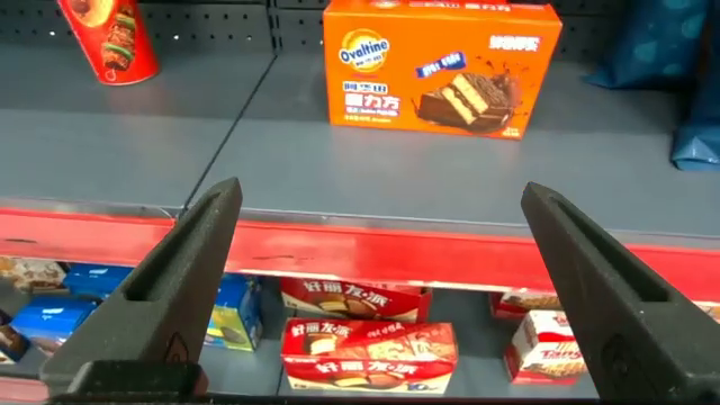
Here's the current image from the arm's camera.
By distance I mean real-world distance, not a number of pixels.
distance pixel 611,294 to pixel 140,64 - 46.1 centimetres
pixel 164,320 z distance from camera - 7.1 centimetres
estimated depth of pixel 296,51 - 43.8 centimetres
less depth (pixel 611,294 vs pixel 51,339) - Pixel 611,294
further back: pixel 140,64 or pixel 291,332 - Pixel 291,332
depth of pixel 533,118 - 34.4 centimetres
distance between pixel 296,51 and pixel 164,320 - 42.1 centimetres
